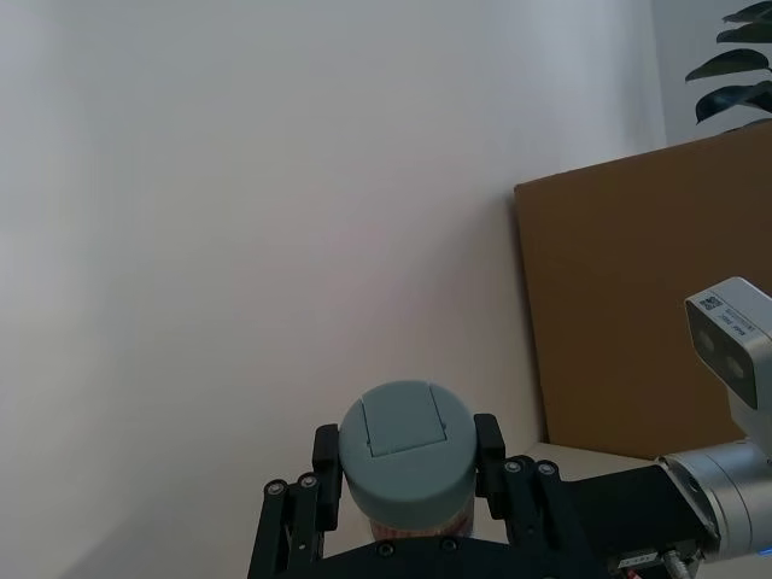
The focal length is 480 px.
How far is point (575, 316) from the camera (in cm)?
85.2
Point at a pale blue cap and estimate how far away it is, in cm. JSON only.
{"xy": [404, 450], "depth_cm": 17.4}
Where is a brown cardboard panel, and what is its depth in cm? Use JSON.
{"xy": [627, 303], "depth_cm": 79.0}
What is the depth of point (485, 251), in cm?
85.5
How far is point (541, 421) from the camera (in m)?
0.962
